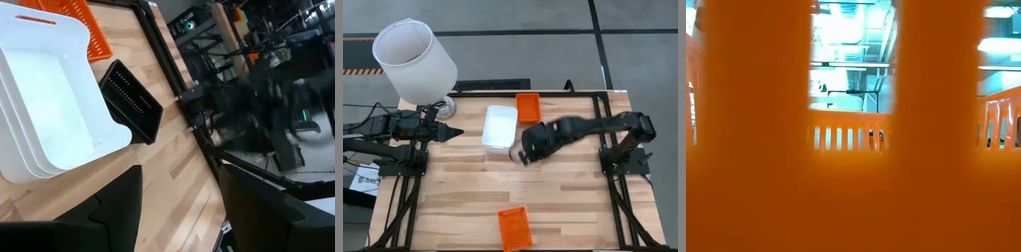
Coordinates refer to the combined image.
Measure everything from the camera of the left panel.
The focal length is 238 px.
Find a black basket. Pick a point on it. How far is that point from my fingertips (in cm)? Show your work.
Where the fingertips would meet: at (181, 175), depth ≈ 11.0 cm
Black basket: at (131, 102), depth ≈ 54.6 cm
Forward = object depth − fingertip depth = 54.6 − 11.0 = 43.6 cm
Right of the fingertips ≈ -7.3 cm
Down from the fingertips ≈ -9.1 cm
Total distance = √(forward² + right² + down²) = √(43.6² + (-7.3)² + (-9.1)²) = 45.1 cm
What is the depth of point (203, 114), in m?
0.766
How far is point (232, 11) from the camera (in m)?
2.090
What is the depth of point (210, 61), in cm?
300.2
